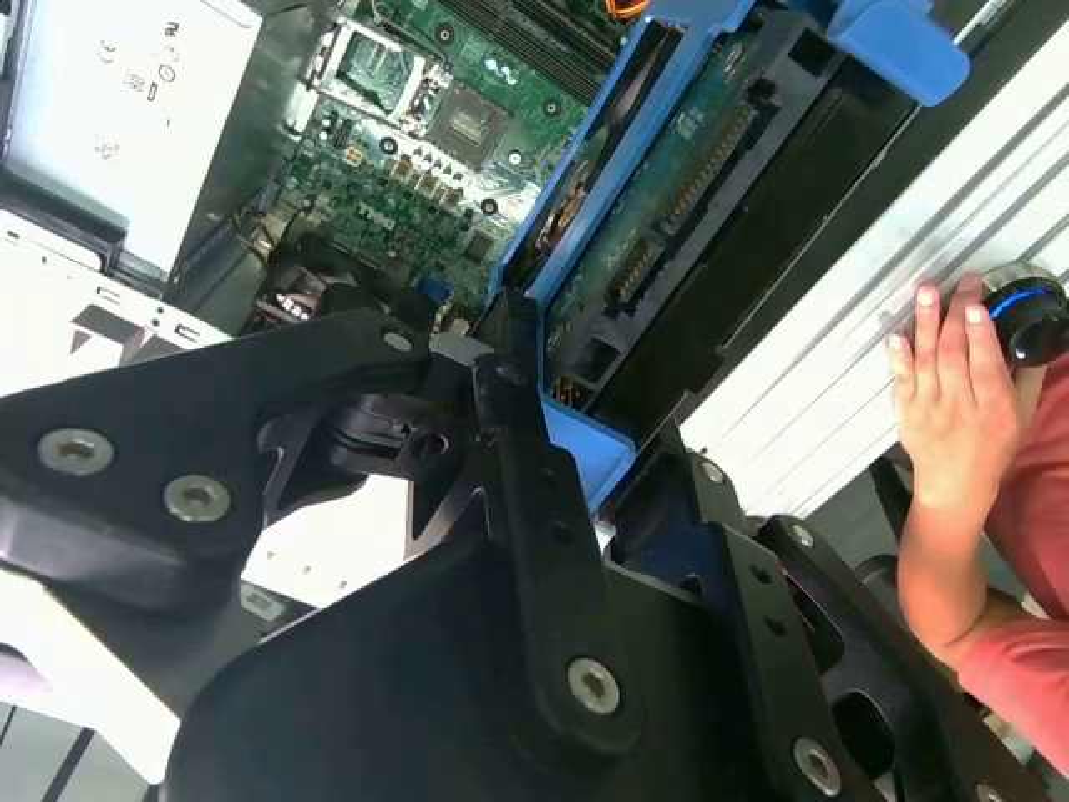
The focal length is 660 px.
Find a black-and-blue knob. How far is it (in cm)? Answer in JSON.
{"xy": [1028, 319], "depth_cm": 46.0}
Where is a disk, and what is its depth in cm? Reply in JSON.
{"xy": [668, 186], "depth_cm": 12.2}
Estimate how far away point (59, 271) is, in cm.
30.4
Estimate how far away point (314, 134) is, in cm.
41.8
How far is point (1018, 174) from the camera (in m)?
0.452
